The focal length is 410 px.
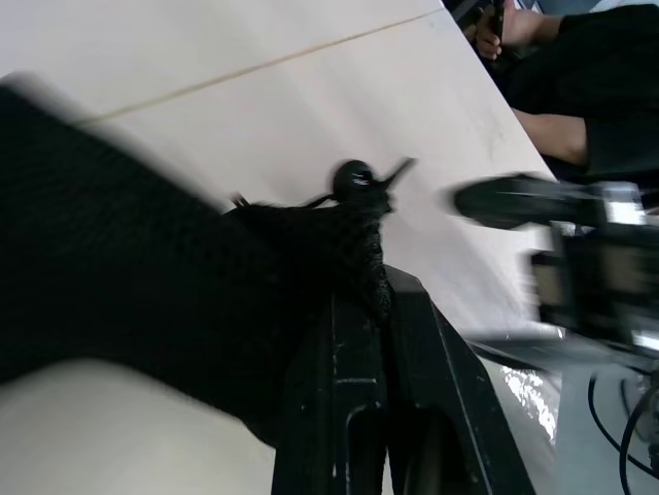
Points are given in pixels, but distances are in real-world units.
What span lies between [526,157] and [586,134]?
1.226ft

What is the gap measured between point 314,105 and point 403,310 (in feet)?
0.872

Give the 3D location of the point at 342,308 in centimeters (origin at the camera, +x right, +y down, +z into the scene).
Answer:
(0.2, 1.0, 7.1)

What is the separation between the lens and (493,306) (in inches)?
14.28

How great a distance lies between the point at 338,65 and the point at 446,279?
0.204 meters

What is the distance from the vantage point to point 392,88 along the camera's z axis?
397mm

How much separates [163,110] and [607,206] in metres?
0.218

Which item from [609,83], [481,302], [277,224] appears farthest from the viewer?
[609,83]

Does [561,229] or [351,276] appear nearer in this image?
[351,276]

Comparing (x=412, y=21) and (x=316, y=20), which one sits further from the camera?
(x=412, y=21)

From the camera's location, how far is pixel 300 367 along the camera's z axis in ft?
0.207

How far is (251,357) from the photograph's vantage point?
0.287 ft

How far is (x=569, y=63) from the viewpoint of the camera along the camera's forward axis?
2.894 ft

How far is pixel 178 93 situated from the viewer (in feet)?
0.756

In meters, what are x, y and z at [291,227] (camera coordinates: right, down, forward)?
(-0.008, -0.004, 0.083)

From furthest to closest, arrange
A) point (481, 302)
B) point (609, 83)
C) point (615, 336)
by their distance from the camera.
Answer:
point (609, 83) → point (481, 302) → point (615, 336)

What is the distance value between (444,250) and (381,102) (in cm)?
14.7

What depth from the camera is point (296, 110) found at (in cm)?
29.1

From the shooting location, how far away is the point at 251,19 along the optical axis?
0.977 feet

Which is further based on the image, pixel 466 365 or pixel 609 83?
pixel 609 83

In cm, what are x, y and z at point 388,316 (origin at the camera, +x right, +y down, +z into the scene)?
(1.0, 1.1, 6.9)

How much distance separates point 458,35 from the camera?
584mm

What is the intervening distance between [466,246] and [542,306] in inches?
7.57
